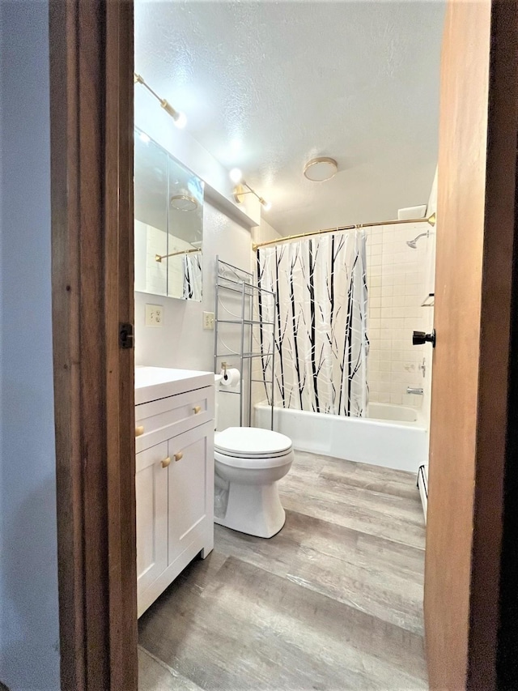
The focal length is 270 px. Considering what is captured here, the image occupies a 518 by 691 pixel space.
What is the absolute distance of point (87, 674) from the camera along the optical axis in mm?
530

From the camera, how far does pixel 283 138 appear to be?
171cm

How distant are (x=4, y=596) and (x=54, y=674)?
222 mm

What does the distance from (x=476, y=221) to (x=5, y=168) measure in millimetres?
920

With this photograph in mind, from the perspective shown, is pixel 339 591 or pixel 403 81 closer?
pixel 339 591

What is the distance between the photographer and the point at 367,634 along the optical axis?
0.91m

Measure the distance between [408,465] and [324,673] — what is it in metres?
1.52

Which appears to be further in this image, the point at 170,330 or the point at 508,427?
the point at 170,330

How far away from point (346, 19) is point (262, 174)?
1.06 m

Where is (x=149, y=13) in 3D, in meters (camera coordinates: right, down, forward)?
(-0.43, -1.30, 1.06)

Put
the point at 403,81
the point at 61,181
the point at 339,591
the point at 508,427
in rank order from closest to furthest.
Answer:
the point at 508,427
the point at 61,181
the point at 339,591
the point at 403,81

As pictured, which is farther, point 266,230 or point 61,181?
point 266,230

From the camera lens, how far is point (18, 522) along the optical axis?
60 cm

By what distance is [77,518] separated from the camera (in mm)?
498

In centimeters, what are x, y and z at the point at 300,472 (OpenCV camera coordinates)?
(31, 94, 200)

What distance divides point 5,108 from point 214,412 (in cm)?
112

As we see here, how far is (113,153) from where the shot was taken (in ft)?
1.71

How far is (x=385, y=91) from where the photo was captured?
138 centimetres

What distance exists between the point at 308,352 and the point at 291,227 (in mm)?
1546

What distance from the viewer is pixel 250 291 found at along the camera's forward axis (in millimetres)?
2484

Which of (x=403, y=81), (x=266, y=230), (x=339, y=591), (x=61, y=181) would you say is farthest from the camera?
(x=266, y=230)

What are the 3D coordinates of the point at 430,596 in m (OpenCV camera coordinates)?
(0.49, 0.72, 0.77)

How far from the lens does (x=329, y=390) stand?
7.72ft
